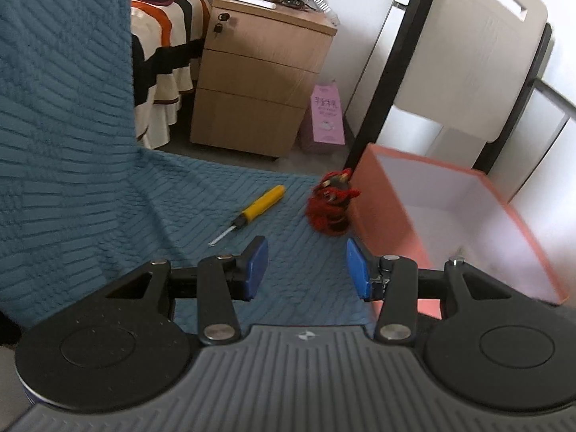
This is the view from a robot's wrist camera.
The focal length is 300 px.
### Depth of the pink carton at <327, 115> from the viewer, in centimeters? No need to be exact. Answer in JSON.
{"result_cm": 136}

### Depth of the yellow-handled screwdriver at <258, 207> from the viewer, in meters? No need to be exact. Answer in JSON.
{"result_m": 0.44}

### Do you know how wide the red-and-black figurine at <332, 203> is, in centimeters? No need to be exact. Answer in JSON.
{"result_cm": 6}

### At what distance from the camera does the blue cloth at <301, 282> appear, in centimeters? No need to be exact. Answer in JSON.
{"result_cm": 38}

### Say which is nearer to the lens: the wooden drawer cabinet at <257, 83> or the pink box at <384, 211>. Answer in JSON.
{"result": "pink box"}

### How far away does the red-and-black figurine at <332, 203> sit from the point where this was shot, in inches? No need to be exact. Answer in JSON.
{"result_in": 17}

